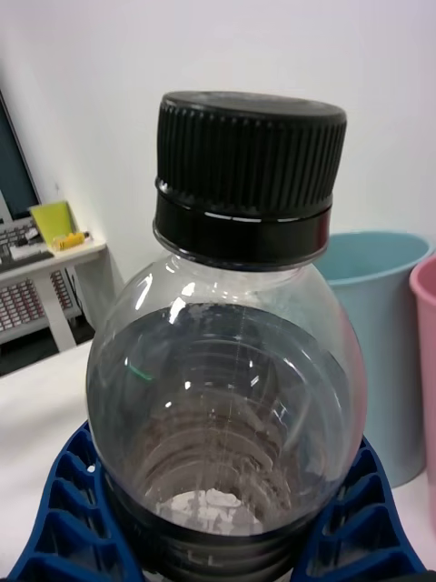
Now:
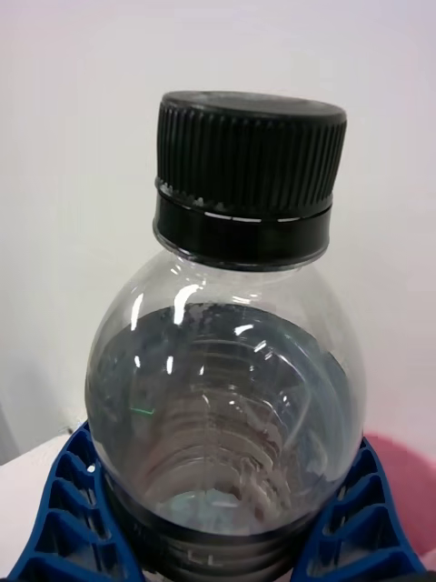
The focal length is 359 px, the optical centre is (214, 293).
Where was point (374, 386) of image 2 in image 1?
out of view
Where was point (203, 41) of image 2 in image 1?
out of view
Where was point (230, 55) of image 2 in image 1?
out of view
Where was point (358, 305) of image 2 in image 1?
out of view
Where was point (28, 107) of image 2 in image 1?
out of view
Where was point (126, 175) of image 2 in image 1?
out of view
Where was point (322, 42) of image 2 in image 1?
out of view
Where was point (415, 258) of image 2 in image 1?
out of view
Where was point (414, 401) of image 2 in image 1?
out of view
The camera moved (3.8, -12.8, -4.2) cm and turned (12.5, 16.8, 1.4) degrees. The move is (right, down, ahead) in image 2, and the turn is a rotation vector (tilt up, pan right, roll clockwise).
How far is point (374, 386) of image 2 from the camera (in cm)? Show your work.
Same point in image 1: out of view, so can't triangulate
Depth by eye ≈ 34.6 cm
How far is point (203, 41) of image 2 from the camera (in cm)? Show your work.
Same point in image 1: out of view, so can't triangulate
Depth by eye ≈ 38.2 cm
